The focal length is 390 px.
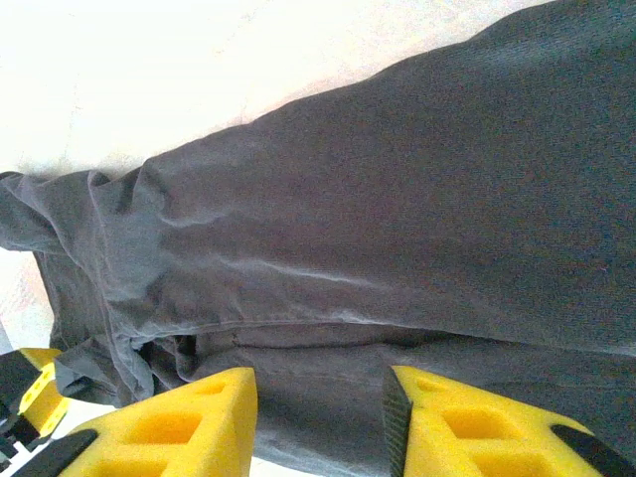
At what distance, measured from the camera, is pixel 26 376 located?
0.358 m

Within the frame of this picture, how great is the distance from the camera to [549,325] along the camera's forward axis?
0.163 m

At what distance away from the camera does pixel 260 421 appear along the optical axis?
25.3 cm

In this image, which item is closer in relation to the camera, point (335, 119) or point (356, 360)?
point (335, 119)

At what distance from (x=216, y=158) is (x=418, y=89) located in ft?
0.427

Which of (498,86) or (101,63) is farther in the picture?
(101,63)

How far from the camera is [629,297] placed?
0.145 meters

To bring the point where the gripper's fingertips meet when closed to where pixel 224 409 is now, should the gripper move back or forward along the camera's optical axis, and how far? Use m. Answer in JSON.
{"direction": "back", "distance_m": 0.024}

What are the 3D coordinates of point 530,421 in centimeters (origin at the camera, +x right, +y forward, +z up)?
(3.5, 6.3, -3.0)

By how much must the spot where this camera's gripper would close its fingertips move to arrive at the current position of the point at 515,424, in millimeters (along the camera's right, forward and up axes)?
(31, -30, 5)

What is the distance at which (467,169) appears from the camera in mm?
165

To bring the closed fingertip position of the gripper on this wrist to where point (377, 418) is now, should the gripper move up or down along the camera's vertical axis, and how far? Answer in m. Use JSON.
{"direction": "down", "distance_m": 0.066}

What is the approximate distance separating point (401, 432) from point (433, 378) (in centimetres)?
1.3

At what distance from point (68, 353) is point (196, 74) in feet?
0.999

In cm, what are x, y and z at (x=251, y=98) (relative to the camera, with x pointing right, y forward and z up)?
(-3.5, 21.9, 7.9)

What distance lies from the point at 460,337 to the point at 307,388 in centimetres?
10.9

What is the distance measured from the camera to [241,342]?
0.902 feet

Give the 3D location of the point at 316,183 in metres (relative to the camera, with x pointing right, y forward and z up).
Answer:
(0.002, 0.211, 0.030)

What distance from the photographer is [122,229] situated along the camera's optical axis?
0.282 m

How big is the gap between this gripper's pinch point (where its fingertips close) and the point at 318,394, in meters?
0.165

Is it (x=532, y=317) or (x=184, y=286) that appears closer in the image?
(x=532, y=317)

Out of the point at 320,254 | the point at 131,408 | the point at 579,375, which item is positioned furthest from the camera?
the point at 320,254

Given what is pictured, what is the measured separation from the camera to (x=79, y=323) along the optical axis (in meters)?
0.418

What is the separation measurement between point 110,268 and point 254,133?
159 millimetres

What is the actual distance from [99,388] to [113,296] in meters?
0.156

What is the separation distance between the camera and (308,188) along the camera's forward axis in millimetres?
214

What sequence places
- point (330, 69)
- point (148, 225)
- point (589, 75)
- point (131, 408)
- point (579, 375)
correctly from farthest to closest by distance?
point (148, 225) → point (330, 69) → point (579, 375) → point (589, 75) → point (131, 408)
